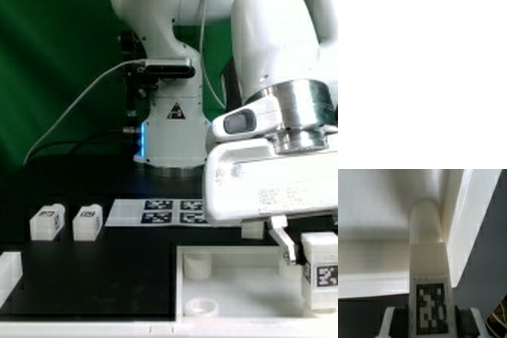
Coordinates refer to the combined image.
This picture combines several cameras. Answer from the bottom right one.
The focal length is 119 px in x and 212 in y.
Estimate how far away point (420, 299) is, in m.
0.08
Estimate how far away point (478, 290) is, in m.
0.23
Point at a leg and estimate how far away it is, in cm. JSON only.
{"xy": [427, 252], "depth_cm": 8.6}
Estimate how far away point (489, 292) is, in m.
0.24
